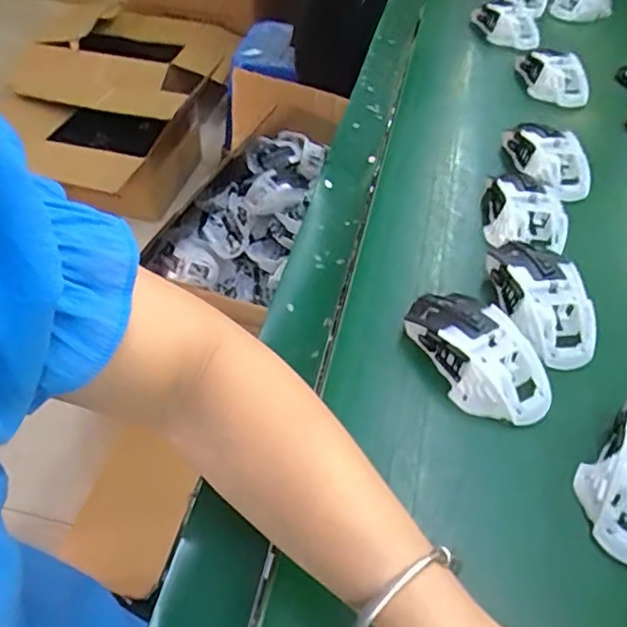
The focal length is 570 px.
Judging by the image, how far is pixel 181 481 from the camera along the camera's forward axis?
771mm

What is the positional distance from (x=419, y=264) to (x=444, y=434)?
0.162m

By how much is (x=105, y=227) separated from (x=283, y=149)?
0.825 meters

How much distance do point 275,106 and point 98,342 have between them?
914mm

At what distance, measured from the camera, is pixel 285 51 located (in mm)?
1307

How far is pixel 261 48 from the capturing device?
1379mm

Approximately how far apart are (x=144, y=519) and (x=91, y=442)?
126mm

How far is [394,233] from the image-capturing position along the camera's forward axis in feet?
1.689

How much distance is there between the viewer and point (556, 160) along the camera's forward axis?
0.566m

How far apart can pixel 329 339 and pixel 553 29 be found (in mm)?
772

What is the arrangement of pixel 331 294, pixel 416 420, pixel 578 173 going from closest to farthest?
pixel 416 420 < pixel 331 294 < pixel 578 173

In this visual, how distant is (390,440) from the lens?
370 millimetres

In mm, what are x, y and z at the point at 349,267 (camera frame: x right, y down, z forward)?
(30, -38, 484)

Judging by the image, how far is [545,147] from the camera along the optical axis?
1.844ft

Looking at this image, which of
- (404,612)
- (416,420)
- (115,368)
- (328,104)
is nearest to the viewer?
(404,612)

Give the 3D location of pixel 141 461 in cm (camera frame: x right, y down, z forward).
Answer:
(-23.0, 19.9, 76.3)

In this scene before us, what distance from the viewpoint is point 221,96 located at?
1837 millimetres

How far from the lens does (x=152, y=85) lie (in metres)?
1.767

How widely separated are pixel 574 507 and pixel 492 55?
2.203 feet

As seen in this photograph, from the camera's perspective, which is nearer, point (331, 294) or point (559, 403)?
point (559, 403)

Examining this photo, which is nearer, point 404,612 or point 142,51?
point 404,612

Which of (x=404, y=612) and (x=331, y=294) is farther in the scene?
(x=331, y=294)

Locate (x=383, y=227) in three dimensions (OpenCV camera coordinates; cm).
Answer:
(6.3, -7.7, 51.9)
